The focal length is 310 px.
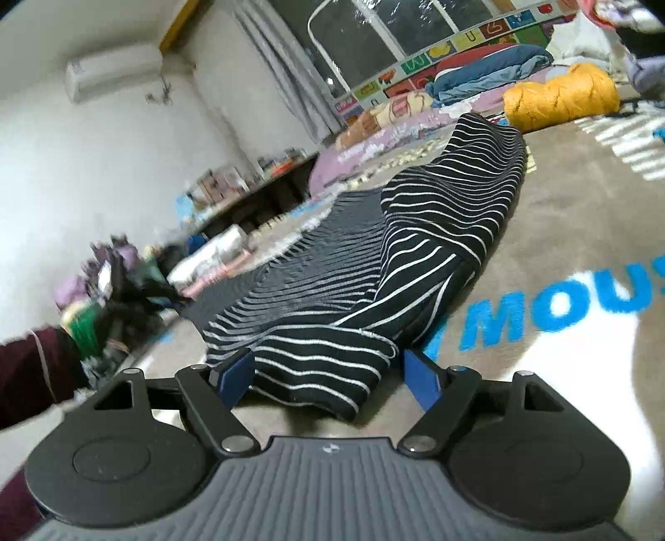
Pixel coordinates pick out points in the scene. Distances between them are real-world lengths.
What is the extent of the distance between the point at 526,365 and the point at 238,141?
105.54 inches

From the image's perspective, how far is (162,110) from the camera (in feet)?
6.29

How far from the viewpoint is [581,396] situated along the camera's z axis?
0.07m

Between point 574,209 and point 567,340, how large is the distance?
109mm

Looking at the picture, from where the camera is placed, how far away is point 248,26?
59.21 inches

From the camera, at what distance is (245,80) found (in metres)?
1.92

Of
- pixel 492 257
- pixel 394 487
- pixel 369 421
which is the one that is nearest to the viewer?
pixel 394 487

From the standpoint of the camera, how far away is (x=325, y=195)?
102.5 cm

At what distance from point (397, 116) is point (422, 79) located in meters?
0.43

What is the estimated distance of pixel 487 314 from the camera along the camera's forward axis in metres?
0.13

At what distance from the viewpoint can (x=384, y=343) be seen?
139mm

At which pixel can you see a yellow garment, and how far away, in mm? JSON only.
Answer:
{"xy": [561, 96], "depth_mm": 268}

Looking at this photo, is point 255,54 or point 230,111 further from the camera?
point 230,111

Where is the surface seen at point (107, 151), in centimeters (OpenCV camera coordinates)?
(-151.9, -89.3, 159.5)

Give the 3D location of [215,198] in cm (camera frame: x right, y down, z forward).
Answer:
(-79.7, -58.5, 203.8)

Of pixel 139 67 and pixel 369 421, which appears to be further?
pixel 139 67

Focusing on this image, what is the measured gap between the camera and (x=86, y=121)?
1472mm

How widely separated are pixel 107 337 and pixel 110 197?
1.73 meters
